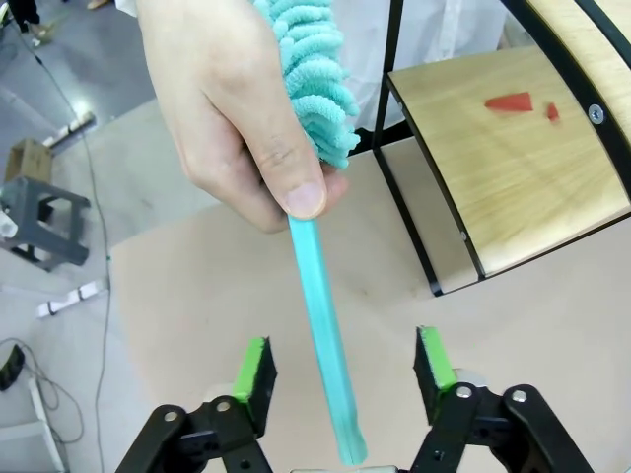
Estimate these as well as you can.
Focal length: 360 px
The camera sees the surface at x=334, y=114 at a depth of 5.5 inches.
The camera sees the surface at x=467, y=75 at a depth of 11.7 inches.
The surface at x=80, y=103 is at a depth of 67.1 inches.
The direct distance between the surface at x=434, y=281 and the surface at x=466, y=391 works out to 13.1 inches.
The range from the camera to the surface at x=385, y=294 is 16.4 inches.
